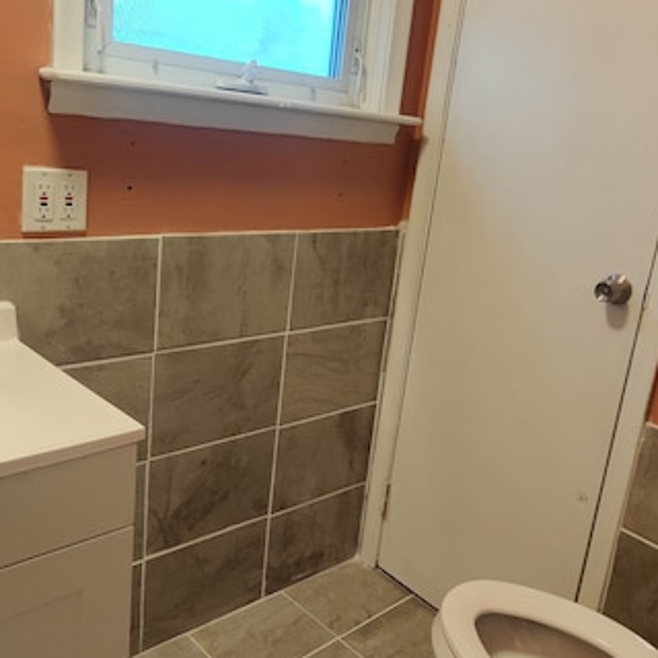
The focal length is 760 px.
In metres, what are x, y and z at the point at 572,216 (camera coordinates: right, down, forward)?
(0.52, -0.24, 1.58)

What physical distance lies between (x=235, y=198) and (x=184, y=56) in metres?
0.29

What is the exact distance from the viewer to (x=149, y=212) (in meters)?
1.49

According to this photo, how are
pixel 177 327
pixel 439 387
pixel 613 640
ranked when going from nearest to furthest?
pixel 613 640, pixel 177 327, pixel 439 387

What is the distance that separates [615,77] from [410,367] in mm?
855

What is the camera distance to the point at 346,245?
5.98ft

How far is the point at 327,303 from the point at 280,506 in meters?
0.54

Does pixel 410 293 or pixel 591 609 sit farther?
pixel 410 293

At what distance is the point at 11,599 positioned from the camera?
3.33 feet

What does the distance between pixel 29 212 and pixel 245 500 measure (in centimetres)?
86

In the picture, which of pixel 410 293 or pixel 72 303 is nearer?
pixel 72 303

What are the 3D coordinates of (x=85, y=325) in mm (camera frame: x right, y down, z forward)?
(-453, -6, 1454)

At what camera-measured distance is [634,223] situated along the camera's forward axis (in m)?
1.48

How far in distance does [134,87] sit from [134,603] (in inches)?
43.5

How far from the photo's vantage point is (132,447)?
1.06 m

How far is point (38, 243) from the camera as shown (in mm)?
1370

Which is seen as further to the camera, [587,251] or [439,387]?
[439,387]

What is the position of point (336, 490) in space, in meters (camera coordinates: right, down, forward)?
(0.02, 0.44, 2.06)

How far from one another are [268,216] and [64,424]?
0.76 metres

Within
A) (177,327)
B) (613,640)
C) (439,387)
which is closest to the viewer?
(613,640)

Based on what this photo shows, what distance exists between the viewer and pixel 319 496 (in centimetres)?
202

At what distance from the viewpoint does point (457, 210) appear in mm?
1795

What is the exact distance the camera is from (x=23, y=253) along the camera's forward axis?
136 centimetres
